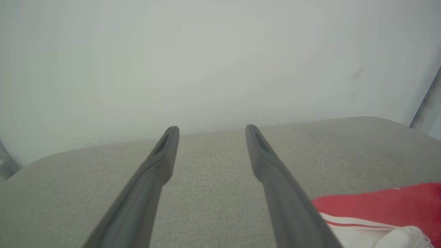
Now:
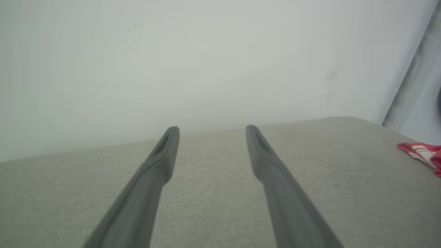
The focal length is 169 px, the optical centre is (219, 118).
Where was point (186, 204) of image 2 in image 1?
[228, 184]
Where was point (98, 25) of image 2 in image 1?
[146, 36]
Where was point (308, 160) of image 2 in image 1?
[331, 154]
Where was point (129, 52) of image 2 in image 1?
[170, 58]
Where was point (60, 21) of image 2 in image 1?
[116, 33]
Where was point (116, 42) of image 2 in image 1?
[160, 50]
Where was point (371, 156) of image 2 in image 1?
[392, 153]
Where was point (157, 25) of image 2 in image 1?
[195, 34]
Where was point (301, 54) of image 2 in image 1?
[326, 55]
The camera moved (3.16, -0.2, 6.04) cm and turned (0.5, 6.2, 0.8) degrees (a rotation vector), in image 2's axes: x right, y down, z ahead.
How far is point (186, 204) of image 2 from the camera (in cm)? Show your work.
Same point in image 1: (228, 184)
Lens distortion: small
With the camera's turn undone = (228, 184) rotated by (-0.5, -6.2, -0.8) degrees = (211, 186)
Disparity in x = 211 - 186 = 25 px
Pixels from centre = 211 - 219 = -8 px
Depth = (focal length * move right - pixels from centre * move ahead) / disparity = (169 * 3.16 - (-8) * 6.04) / 25 = (534.04 - (-48.32)) / 25 = 582.36 / 25 = 23.3 cm
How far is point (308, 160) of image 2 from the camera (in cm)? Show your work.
Same point in image 1: (331, 154)
Lens distortion: small
With the camera's turn undone = (331, 154) rotated by (-0.5, -6.2, -0.8) degrees = (307, 152)
Disparity in y = 152 - 160 = -8 px, too small to triangulate
Depth ~ 32.7 cm
